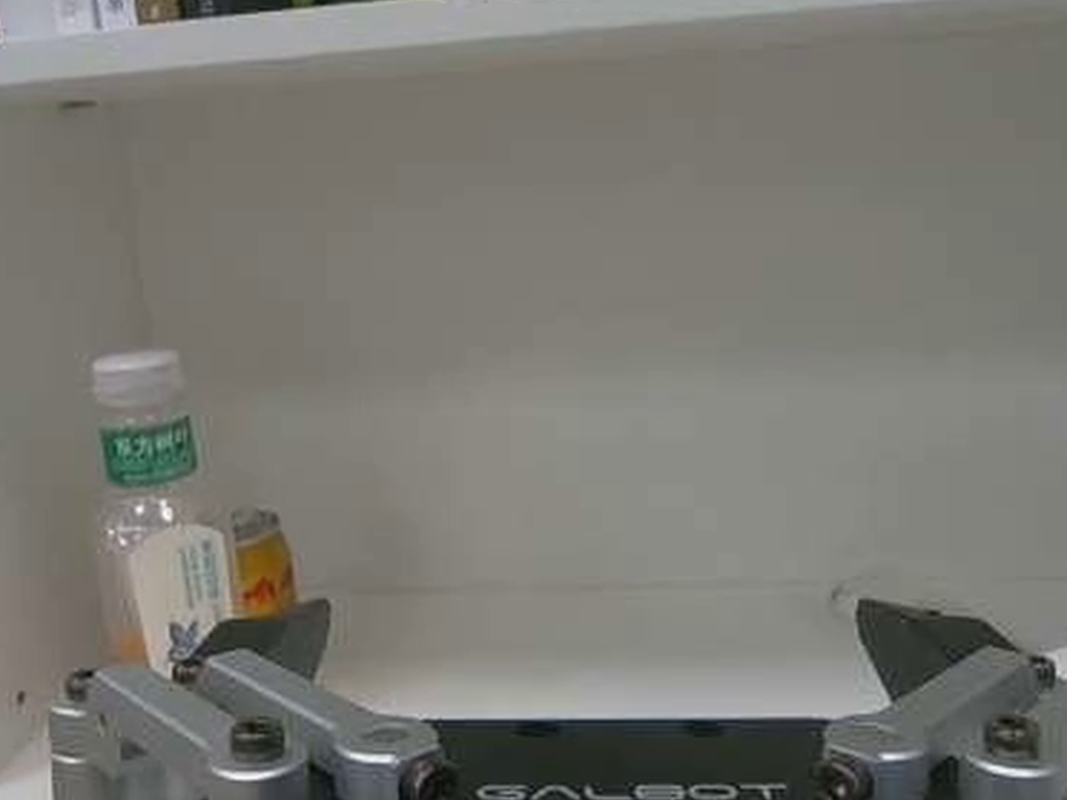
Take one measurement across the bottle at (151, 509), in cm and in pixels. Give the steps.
Physical size ≈ 4.7 cm
Edge pixels: (100, 513), (203, 507)
Size in the image = sqrt((203 - 100)^2 + (513 - 507)^2) = 103 px
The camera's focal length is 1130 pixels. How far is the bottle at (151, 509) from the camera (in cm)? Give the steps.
Depth = focal length * physical size / size in the image = 1130 * 4.7 / 103 = 51.6 cm
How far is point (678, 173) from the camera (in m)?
0.658
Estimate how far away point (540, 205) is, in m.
0.674
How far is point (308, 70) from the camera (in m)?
0.518
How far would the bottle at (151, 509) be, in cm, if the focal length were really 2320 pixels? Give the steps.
Depth = focal length * physical size / size in the image = 2320 * 4.7 / 103 = 105.9 cm
